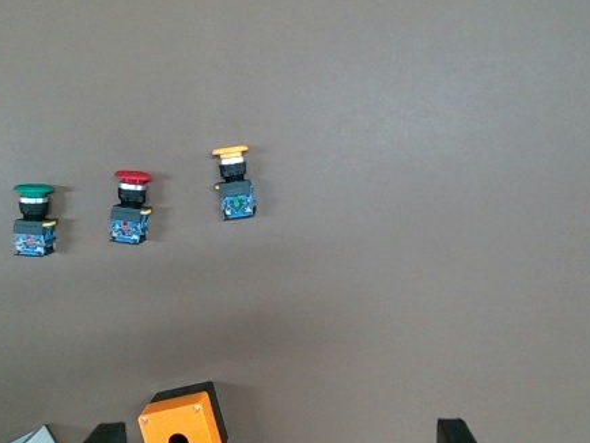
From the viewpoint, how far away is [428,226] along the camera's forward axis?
0.59 m

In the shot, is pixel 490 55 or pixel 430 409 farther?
pixel 430 409

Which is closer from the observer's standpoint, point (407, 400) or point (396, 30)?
point (396, 30)

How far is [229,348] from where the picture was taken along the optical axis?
2.033 ft

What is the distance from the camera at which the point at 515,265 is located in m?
0.59

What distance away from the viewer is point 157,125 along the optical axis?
600 mm

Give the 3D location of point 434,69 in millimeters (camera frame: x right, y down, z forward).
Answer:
(154, -167, 578)

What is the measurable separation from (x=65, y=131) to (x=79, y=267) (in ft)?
0.51

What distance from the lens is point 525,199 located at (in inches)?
23.09

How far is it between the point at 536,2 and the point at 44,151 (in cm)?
57.0

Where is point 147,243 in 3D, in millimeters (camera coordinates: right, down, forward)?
(-169, 26, 613)

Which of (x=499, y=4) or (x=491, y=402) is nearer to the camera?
(x=499, y=4)

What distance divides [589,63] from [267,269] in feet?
1.40

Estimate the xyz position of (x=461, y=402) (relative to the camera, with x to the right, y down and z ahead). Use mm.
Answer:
(199, 217, 613)

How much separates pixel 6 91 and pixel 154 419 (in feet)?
1.31

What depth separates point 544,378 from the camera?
60.5 centimetres

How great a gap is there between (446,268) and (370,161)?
0.497ft

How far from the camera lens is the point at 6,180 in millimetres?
612

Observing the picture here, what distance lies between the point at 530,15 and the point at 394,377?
435 millimetres

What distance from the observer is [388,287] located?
0.60 meters

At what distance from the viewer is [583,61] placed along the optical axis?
22.39 inches
